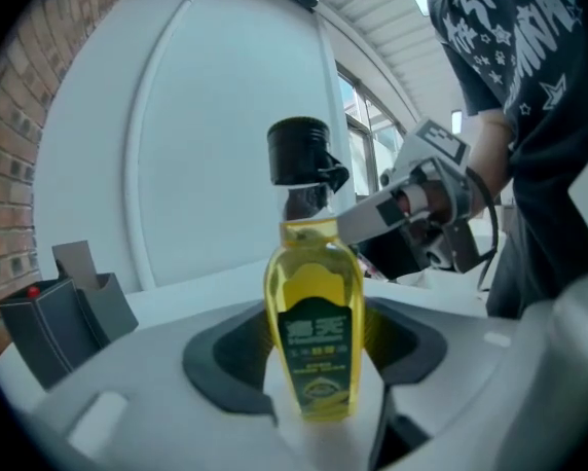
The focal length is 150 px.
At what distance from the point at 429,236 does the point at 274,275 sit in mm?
150

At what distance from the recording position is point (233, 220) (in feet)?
1.666

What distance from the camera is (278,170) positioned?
0.223 ft

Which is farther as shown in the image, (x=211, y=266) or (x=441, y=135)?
(x=211, y=266)

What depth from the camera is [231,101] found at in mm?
443

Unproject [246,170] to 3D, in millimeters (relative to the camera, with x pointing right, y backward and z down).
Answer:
(-174, -515, -229)

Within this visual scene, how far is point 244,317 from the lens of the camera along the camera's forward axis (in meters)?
0.070

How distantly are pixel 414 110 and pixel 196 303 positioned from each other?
11.261 feet

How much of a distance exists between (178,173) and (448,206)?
23.12 inches

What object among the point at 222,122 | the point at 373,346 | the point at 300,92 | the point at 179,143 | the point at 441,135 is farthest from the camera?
the point at 300,92

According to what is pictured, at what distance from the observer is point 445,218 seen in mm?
97

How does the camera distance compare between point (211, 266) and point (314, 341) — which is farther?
point (211, 266)

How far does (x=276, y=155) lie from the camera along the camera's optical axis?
0.067 m

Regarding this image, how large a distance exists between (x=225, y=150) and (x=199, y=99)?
0.217 metres

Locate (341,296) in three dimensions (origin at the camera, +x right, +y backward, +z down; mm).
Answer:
(22, -68, 29)

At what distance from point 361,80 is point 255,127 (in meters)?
1.982

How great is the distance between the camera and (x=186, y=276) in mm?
431

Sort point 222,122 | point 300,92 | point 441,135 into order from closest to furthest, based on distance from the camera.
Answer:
point 441,135
point 222,122
point 300,92

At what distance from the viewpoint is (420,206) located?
0.105m

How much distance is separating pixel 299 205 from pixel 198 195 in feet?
1.590

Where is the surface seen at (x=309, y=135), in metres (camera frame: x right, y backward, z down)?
(0.007, -0.062, -0.045)

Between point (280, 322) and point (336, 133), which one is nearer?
point (280, 322)

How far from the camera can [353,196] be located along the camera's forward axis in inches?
30.43
